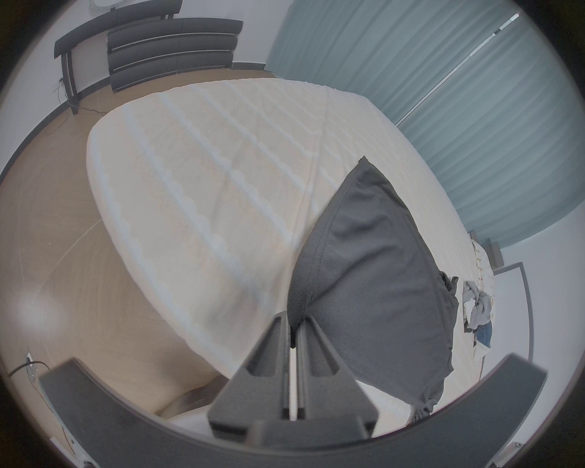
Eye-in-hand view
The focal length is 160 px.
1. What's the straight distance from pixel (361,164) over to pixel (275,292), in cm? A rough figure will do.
approx. 31 centimetres
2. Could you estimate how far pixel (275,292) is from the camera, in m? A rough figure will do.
approx. 0.17 metres
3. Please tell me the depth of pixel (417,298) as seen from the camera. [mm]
approx. 237 millimetres
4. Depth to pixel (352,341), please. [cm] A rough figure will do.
approx. 16 centimetres
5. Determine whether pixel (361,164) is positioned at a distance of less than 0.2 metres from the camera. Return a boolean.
false
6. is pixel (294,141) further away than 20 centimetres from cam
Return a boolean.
true
